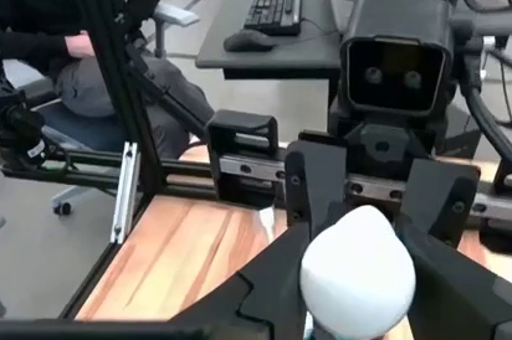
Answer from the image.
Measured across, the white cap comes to 23 mm.
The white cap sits 79 mm from the camera.
